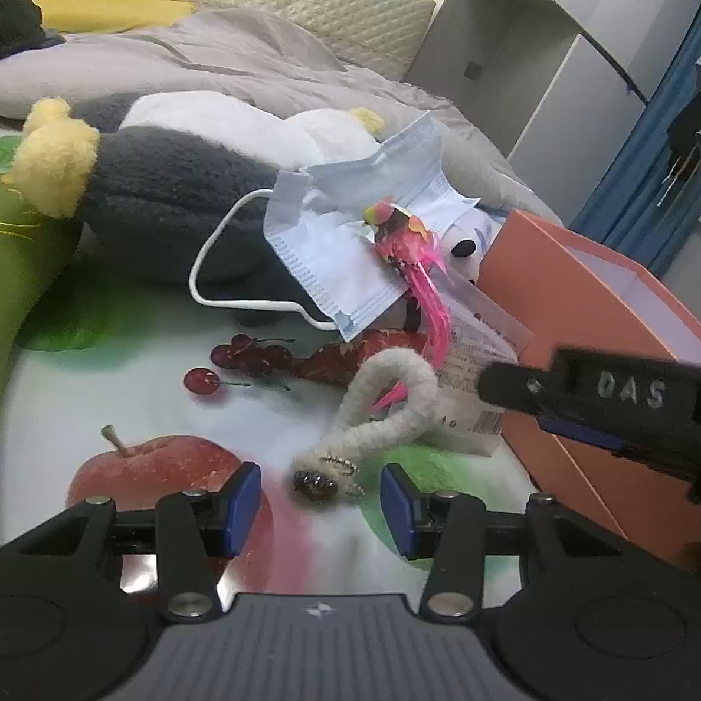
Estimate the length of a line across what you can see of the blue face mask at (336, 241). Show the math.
True span ≈ 8.3 cm
Endpoints: (288, 171), (384, 311)
Span in the image = √((384 - 288)² + (311 - 171)²) = 170 px
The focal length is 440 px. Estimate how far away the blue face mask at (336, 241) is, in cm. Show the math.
Distance = focal length · true span / span in the image = 440 · 8.3 / 170 = 21.5 cm
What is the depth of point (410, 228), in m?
0.22
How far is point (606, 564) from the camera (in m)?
0.06
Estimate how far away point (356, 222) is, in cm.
24.0
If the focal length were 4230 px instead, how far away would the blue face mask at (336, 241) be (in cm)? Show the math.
Distance = focal length · true span / span in the image = 4230 · 8.3 / 170 = 206.5 cm
